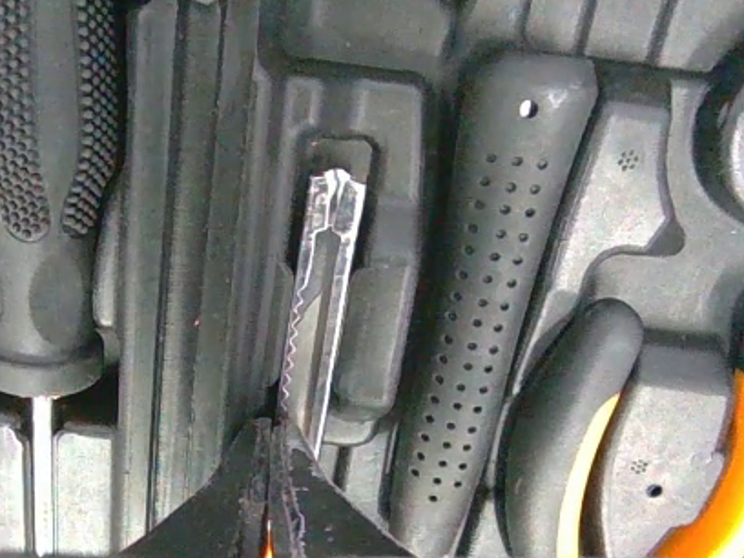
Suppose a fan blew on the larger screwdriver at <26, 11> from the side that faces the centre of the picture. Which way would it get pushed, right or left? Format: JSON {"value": "left"}
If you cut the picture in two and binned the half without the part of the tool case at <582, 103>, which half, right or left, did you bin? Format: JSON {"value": "left"}
